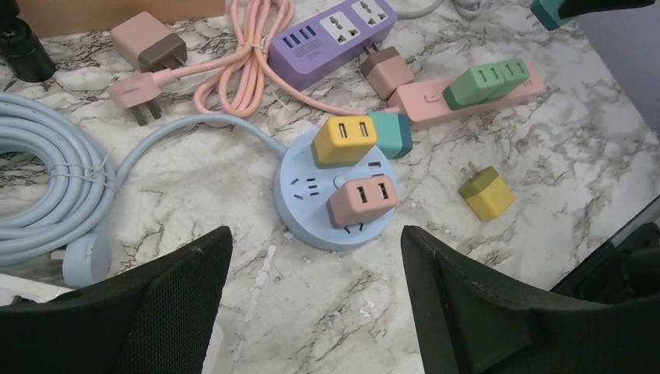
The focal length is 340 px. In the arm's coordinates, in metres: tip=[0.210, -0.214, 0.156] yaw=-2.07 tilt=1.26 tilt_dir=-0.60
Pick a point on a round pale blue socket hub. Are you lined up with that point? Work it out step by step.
Round pale blue socket hub: at (300, 195)
Where the gripper would land if lowered vertically: (266, 273)
Gap right in the image: about 0.019 m
Gap up in the image: about 0.059 m
Image right, in the arm's axes = (cos(yaw), sin(yaw)) = (cos(-2.07), sin(-2.07)) = (-0.479, -0.878)
Image up, in the arm's axes = (-sin(yaw), cos(yaw)) = (0.878, -0.479)
Move = gap right * image right + gap up * image up = 0.019 * (-0.479, -0.878) + 0.059 * (0.878, -0.479) = (0.043, -0.045) m
Target = tip + move = (0.210, -0.214) + (0.043, -0.045) = (0.253, -0.259) m
Length of the move = sqrt(0.043^2 + (-0.045)^2) = 0.062 m
Lined up (within 0.02 m)? 0.062 >= 0.02, so no
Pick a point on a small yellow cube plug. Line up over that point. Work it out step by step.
Small yellow cube plug: at (486, 194)
Where the gripper would land if lowered vertically: (266, 273)
Gap right in the image: about 0.215 m
Gap up in the image: about 0.084 m
Image right, in the arm's axes = (cos(yaw), sin(yaw)) = (cos(-2.07), sin(-2.07)) = (-0.479, -0.878)
Image up, in the arm's axes = (-sin(yaw), cos(yaw)) = (0.878, -0.479)
Move = gap right * image right + gap up * image up = 0.215 * (-0.479, -0.878) + 0.084 * (0.878, -0.479) = (-0.029, -0.229) m
Target = tip + move = (0.210, -0.214) + (-0.029, -0.229) = (0.181, -0.443) m
Length of the move = sqrt((-0.029)^2 + (-0.229)^2) = 0.231 m
Already lined up (within 0.02 m)? 0.231 >= 0.02, so no
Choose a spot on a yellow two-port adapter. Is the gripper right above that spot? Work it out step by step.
Yellow two-port adapter: at (343, 140)
Where the gripper would land if lowered vertically: (266, 273)
Gap right in the image: about 0.039 m
Gap up in the image: about 0.089 m
Image right, in the arm's axes = (cos(yaw), sin(yaw)) = (cos(-2.07), sin(-2.07)) = (-0.479, -0.878)
Image up, in the arm's axes = (-sin(yaw), cos(yaw)) = (0.878, -0.479)
Move = gap right * image right + gap up * image up = 0.039 * (-0.479, -0.878) + 0.089 * (0.878, -0.479) = (0.059, -0.077) m
Target = tip + move = (0.210, -0.214) + (0.059, -0.077) = (0.269, -0.291) m
Length of the move = sqrt(0.059^2 + (-0.077)^2) = 0.097 m
Lined up (within 0.02 m)? 0.097 >= 0.02, so no
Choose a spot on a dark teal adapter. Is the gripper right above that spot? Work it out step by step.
Dark teal adapter: at (393, 132)
Where the gripper would land if lowered vertically: (266, 273)
Gap right in the image: about 0.111 m
Gap up in the image: about 0.135 m
Image right, in the arm's axes = (cos(yaw), sin(yaw)) = (cos(-2.07), sin(-2.07)) = (-0.479, -0.878)
Image up, in the arm's axes = (-sin(yaw), cos(yaw)) = (0.878, -0.479)
Move = gap right * image right + gap up * image up = 0.111 * (-0.479, -0.878) + 0.135 * (0.878, -0.479) = (0.065, -0.162) m
Target = tip + move = (0.210, -0.214) + (0.065, -0.162) = (0.275, -0.376) m
Length of the move = sqrt(0.065^2 + (-0.162)^2) = 0.175 m
Lined up (within 0.02 m)? 0.175 >= 0.02, so no
